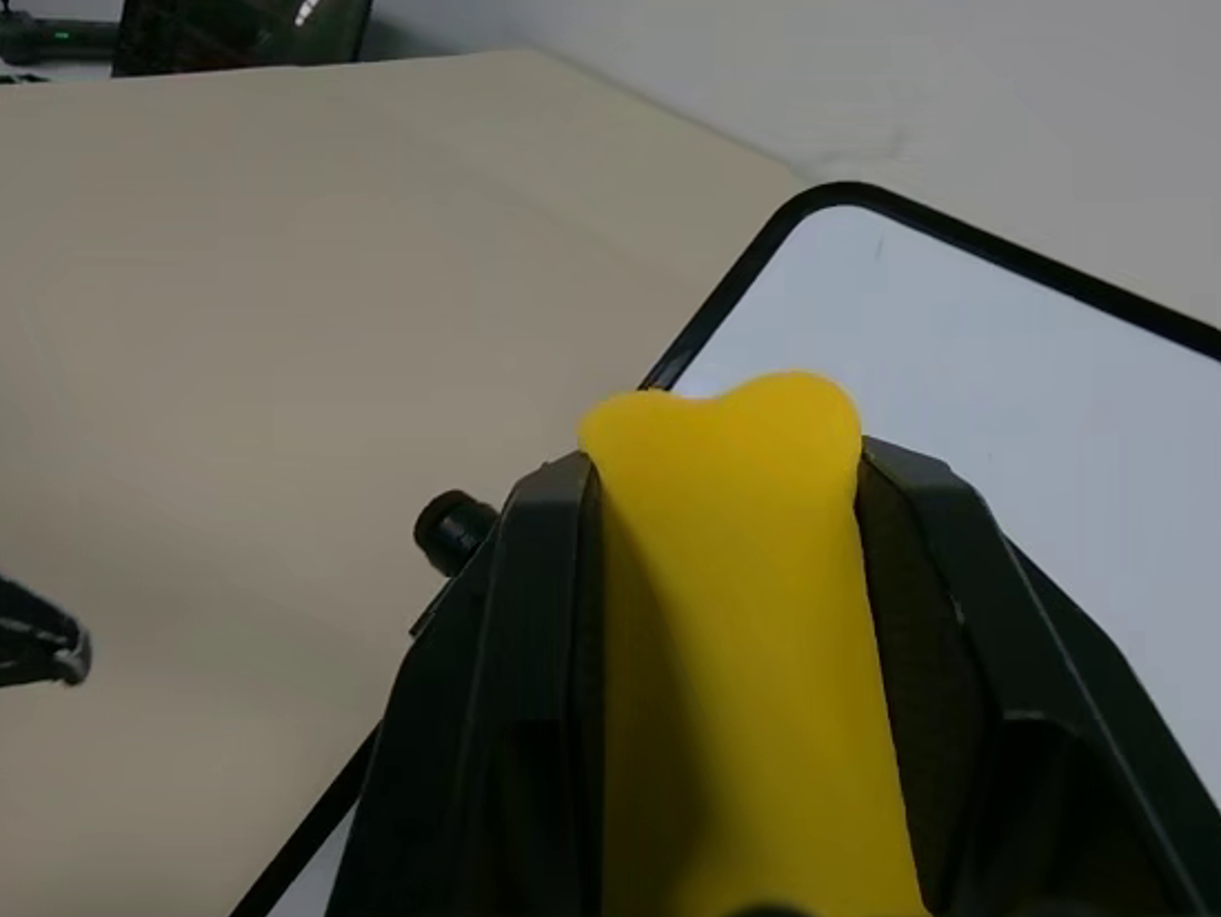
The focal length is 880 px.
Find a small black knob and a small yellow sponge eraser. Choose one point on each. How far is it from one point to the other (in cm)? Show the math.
Small black knob: at (453, 527), depth: about 14.1 cm
Small yellow sponge eraser: at (749, 749), depth: about 8.6 cm
Gap in the image plane: about 4.3 cm
Depth gap = 14.1 - 8.6 = 5.5 cm
Straight-line distance = sqrt(gap in the image plane^2 + depth gap^2) = sqrt(4.3^2 + 5.5^2) = 7.0 cm
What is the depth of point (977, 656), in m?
0.06
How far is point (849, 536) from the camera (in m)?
0.09
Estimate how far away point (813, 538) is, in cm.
9.0
